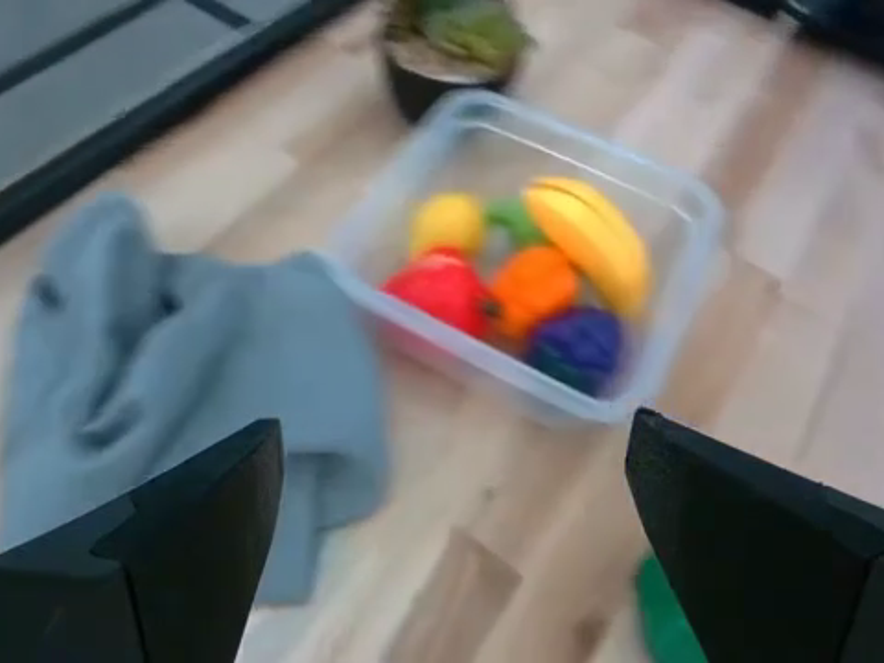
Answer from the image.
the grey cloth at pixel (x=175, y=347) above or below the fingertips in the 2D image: Above
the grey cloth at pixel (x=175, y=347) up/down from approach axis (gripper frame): Down by 0.038 metres
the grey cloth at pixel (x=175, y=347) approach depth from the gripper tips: 0.149 metres
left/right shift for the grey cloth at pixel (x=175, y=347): Left by 0.108 metres
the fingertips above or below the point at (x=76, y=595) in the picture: Above
